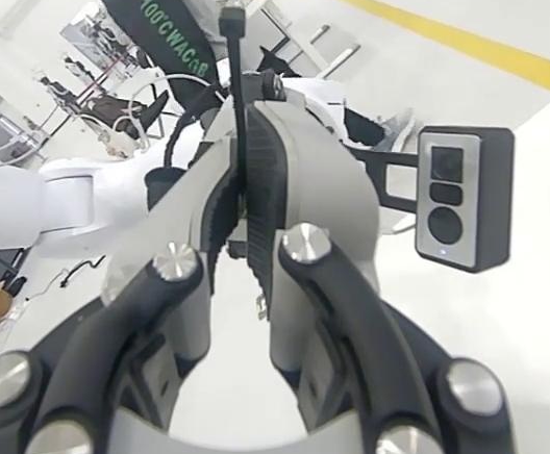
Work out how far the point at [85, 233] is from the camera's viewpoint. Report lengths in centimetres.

It's 47.4 centimetres away.

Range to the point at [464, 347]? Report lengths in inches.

About 20.6 inches.

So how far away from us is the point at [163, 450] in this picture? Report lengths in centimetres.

Depth: 6.8 centimetres.

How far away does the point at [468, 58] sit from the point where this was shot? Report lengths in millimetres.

It's 1929 millimetres away.

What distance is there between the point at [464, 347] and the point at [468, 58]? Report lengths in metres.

1.754 metres

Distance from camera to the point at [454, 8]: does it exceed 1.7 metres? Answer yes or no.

Yes.

